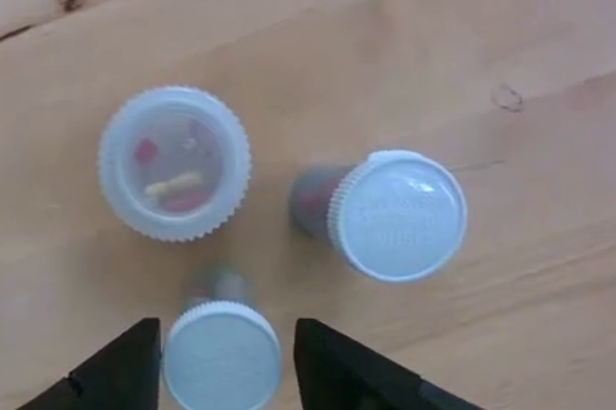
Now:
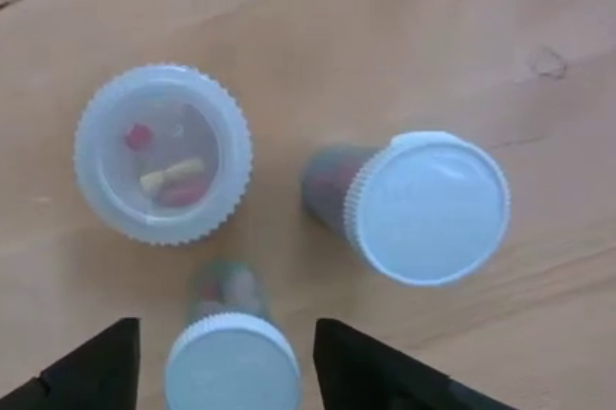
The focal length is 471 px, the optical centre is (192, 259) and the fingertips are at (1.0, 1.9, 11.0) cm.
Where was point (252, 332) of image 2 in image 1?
[242, 317]
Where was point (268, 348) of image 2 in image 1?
[255, 331]
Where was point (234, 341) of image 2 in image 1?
[225, 324]
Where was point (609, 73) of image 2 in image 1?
[562, 108]
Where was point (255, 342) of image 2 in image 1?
[244, 326]
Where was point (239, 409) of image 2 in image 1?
[231, 387]
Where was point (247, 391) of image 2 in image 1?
[237, 371]
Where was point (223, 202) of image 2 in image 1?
[225, 204]
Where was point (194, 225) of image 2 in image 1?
[200, 223]
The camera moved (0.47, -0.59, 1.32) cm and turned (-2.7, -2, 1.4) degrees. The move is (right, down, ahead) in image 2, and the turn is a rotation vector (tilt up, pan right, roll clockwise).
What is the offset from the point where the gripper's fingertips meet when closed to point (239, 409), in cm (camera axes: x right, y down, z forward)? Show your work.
Same point in image 1: (231, 387)
Lens distortion: small
Corrected for the turn = (231, 387) rotated by (2.7, 2, -1.4) degrees = (250, 363)
Disparity in y = 363 − 409 = -46 px
Pixels from centre = 363 − 259 = 104 px
Depth = (focal length × move down − pixels from centre × move ahead) ÷ disparity = (471 × (-0.59) − 104 × 1.32) ÷ (-46) = (-277.89 − 137.28) ÷ (-46) = -415.17 ÷ (-46) = 9.0 cm
Right of the camera = (x − centre x) × depth ÷ focal length = (239 − 192) × 9.0 ÷ 471 = 0.9 cm
Down from the camera = (y − centre y) × depth ÷ focal length = (409 − 259) × 9.0 ÷ 471 = 2.9 cm
From the fingertips = (right, down, depth) − fingertips = (0.9, 2.9, 9.0) − (1.0, 1.9, 11.0) = (-0.1, 1.0, -2.0) cm
Between the fingers? yes
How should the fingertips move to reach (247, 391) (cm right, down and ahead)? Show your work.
Same point in image 1: (237, 371)
Lens distortion: small
Corrected for the turn = (237, 371) rotated by (2.7, 2, -1.4) degrees = (256, 347)
Disparity in y = 347 − 391 = -44 px
Pixels from centre = 347 − 259 = 88 px
Depth = (focal length × move down − pixels from centre × move ahead) ÷ disparity = (471 × (-0.59) − 88 × 1.32) ÷ (-44) = (-277.89 − 116.16) ÷ (-44) = -394.05 ÷ (-44) = 9.0 cm
Right of the camera = (x − centre x) × depth ÷ focal length = (247 − 192) × 9.0 ÷ 471 = 1.1 cm
Down from the camera = (y − centre y) × depth ÷ focal length = (391 − 259) × 9.0 ÷ 471 = 2.5 cm
From the fingertips = (right, down, depth) − fingertips = (1.1, 2.5, 9.0) − (1.0, 1.9, 11.0) = (0.1, 0.6, -2.0) cm
Between the fingers? yes
